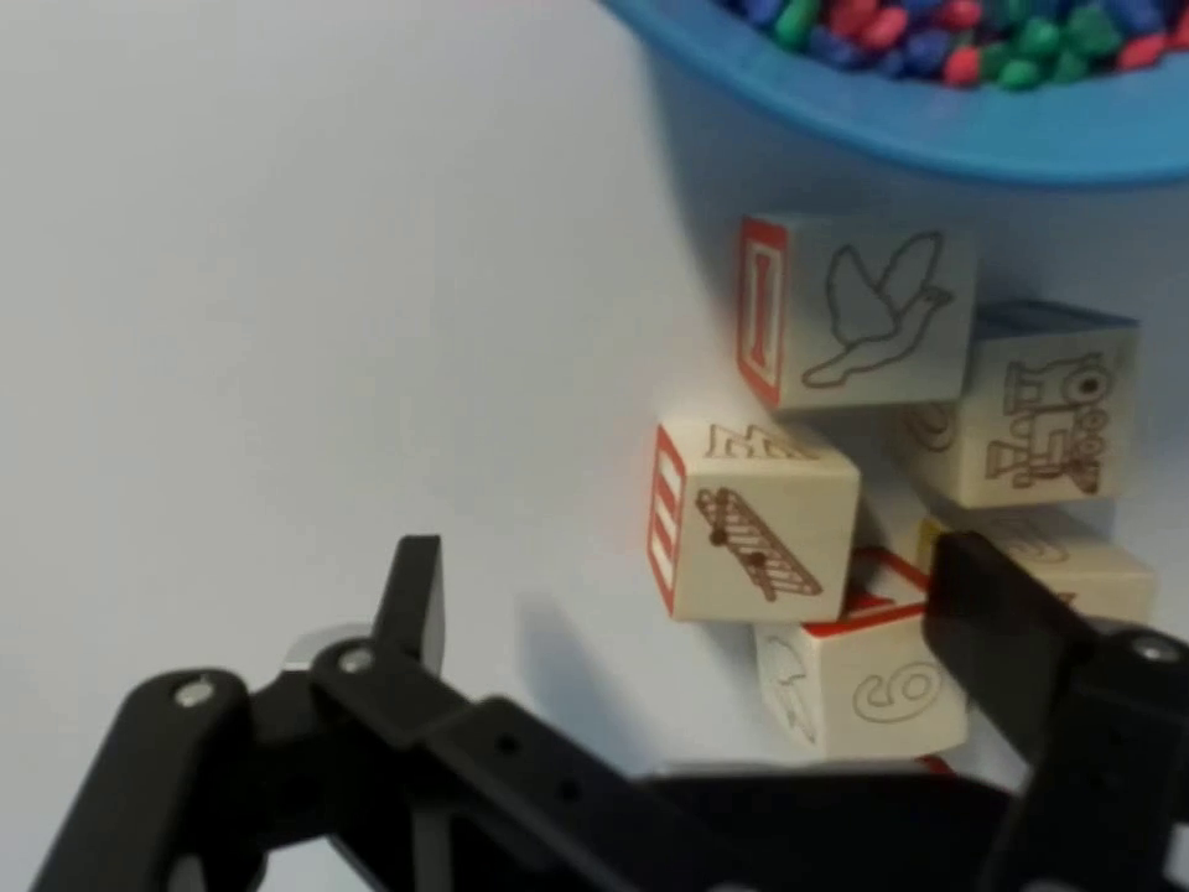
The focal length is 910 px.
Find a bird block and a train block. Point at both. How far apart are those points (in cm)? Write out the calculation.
Bird block: at (881, 317), depth ≈ 14.4 cm
Train block: at (1052, 415), depth ≈ 15.1 cm
Offset in the image plane ≈ 3.5 cm
Depth offset = 15.1 - 14.4 = 0.7 cm
Straight-line distance = √(offset in the image plane² + depth offset²) = √(3.5² + 0.7²) = 3.6 cm
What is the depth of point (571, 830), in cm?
7.9
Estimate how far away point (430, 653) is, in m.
0.134
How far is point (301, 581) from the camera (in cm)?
19.1
